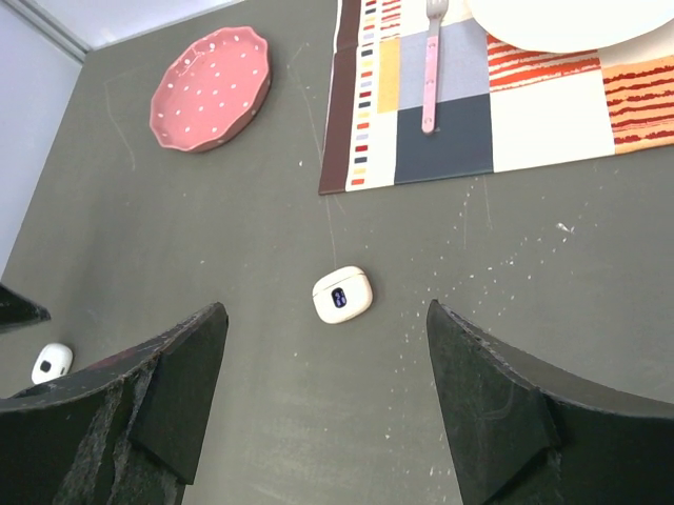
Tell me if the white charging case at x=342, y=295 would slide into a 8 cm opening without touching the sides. yep
